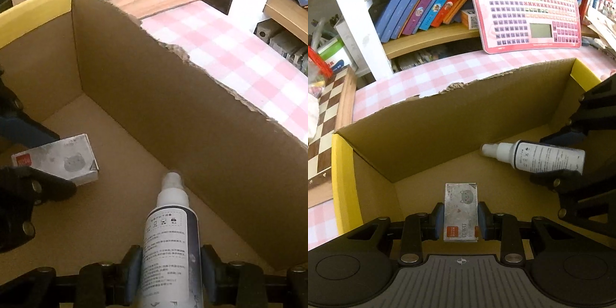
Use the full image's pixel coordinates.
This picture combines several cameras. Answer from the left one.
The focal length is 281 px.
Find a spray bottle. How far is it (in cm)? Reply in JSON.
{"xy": [172, 250], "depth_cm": 12.7}
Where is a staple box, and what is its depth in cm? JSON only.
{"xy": [59, 161], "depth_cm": 17.0}
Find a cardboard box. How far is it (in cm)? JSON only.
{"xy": [216, 146], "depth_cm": 15.3}
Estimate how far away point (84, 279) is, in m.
0.083
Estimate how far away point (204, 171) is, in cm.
18.0
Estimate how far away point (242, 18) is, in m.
0.329
